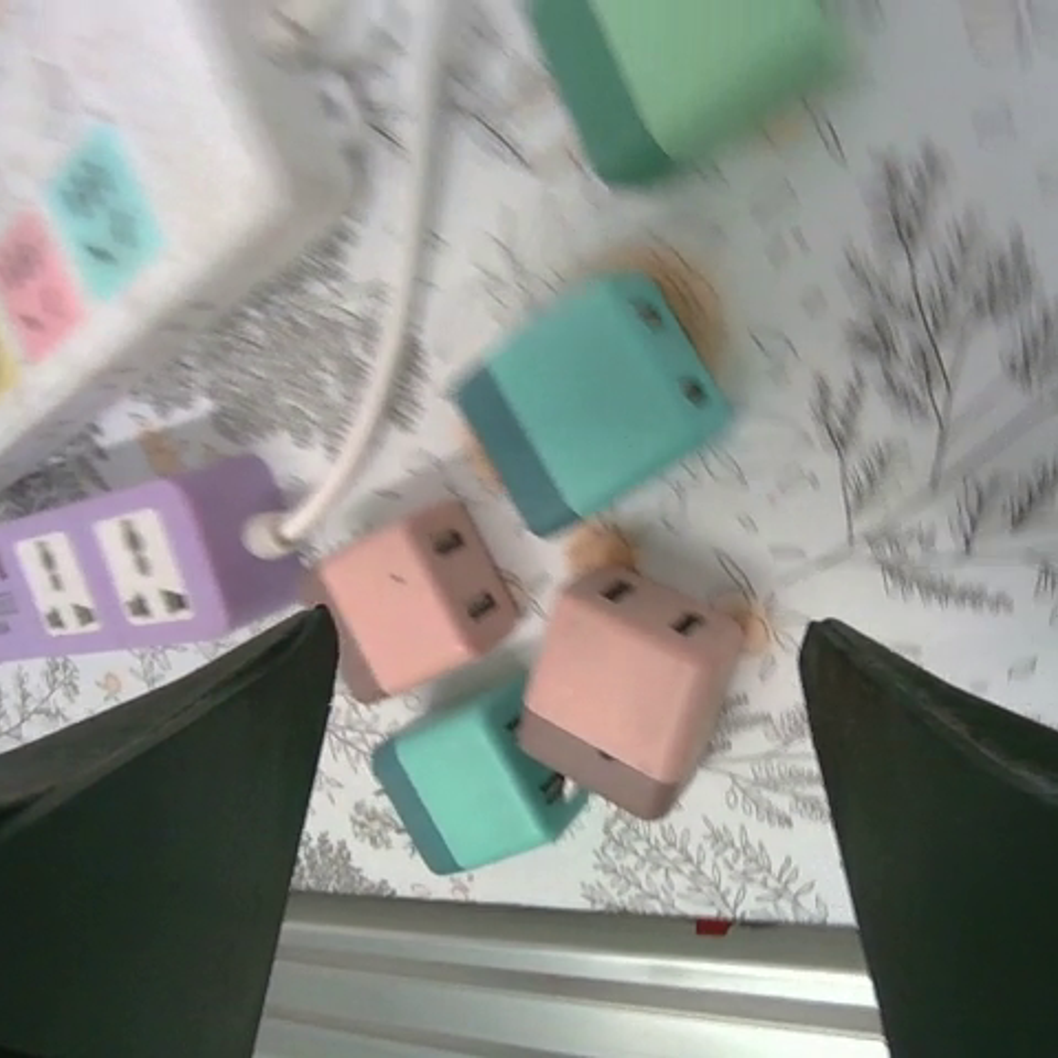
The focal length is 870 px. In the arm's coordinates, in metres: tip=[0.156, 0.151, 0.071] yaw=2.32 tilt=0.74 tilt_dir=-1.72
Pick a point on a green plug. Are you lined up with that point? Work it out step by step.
Green plug: pixel (695, 67)
Where the gripper would land if lowered vertically: (700, 540)
Gap right in the picture: about 0.006 m
Gap up in the picture: about 0.093 m
Picture right, in the arm's axes = (cos(yaw), sin(yaw)) = (cos(2.32), sin(2.32)) = (-0.681, 0.732)
Picture up, in the arm's axes = (-sin(yaw), cos(yaw)) = (-0.732, -0.681)
Move = gap right * picture right + gap up * picture up = 0.006 * (-0.681, 0.732) + 0.093 * (-0.732, -0.681) = (-0.072, -0.059) m
Target = tip + move = (0.156, 0.151) + (-0.072, -0.059) = (0.084, 0.092) m
Length of the move = sqrt((-0.072)^2 + (-0.059)^2) = 0.093 m
Lined up (within 0.02 m)? 0.093 >= 0.02, so no
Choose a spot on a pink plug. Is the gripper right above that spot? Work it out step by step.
Pink plug: pixel (629, 684)
Where the gripper would land if lowered vertically: (700, 540)
Gap right in the picture: about -0.005 m
Gap up in the picture: about -0.026 m
Picture right, in the arm's axes = (cos(yaw), sin(yaw)) = (cos(2.32), sin(2.32)) = (-0.681, 0.732)
Picture up, in the arm's axes = (-sin(yaw), cos(yaw)) = (-0.732, -0.681)
Move = gap right * picture right + gap up * picture up = -0.005 * (-0.681, 0.732) + (-0.026) * (-0.732, -0.681) = (0.022, 0.014) m
Target = tip + move = (0.156, 0.151) + (0.022, 0.014) = (0.178, 0.165) m
Length of the move = sqrt(0.022^2 + 0.014^2) = 0.026 m
Lined up (within 0.02 m)? 0.026 >= 0.02, so no
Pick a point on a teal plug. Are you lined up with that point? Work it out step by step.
Teal plug: pixel (474, 787)
Where the gripper would land if lowered vertically: (700, 540)
Gap right in the picture: about -0.047 m
Gap up in the picture: about -0.067 m
Picture right, in the arm's axes = (cos(yaw), sin(yaw)) = (cos(2.32), sin(2.32)) = (-0.681, 0.732)
Picture up, in the arm's axes = (-sin(yaw), cos(yaw)) = (-0.732, -0.681)
Move = gap right * picture right + gap up * picture up = -0.047 * (-0.681, 0.732) + (-0.067) * (-0.732, -0.681) = (0.081, 0.011) m
Target = tip + move = (0.156, 0.151) + (0.081, 0.011) = (0.237, 0.162) m
Length of the move = sqrt(0.081^2 + 0.011^2) = 0.082 m
Lined up (within 0.02 m)? 0.082 >= 0.02, so no
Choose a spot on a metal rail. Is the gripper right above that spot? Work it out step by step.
Metal rail: pixel (574, 981)
Where the gripper would land if lowered vertically: (700, 540)
Gap right in the picture: about -0.034 m
Gap up in the picture: about -0.148 m
Picture right, in the arm's axes = (cos(yaw), sin(yaw)) = (cos(2.32), sin(2.32)) = (-0.681, 0.732)
Picture up, in the arm's axes = (-sin(yaw), cos(yaw)) = (-0.732, -0.681)
Move = gap right * picture right + gap up * picture up = -0.034 * (-0.681, 0.732) + (-0.148) * (-0.732, -0.681) = (0.131, 0.076) m
Target = tip + move = (0.156, 0.151) + (0.131, 0.076) = (0.287, 0.227) m
Length of the move = sqrt(0.131^2 + 0.076^2) = 0.151 m
Lined up (within 0.02 m)? 0.151 >= 0.02, so no
